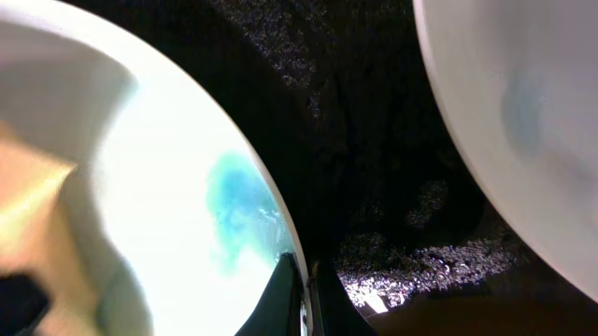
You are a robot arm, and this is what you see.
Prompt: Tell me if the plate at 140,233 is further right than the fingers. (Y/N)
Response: N

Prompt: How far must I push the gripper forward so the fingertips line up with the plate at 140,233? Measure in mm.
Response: Around 17 millimeters to go.

